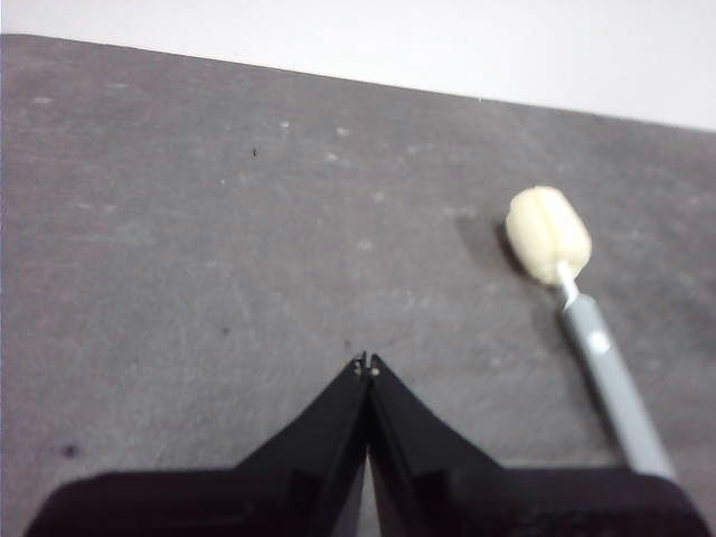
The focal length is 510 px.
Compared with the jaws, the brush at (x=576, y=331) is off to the right.
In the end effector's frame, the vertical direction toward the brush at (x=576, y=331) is down.
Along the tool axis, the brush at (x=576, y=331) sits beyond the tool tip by 19 cm.
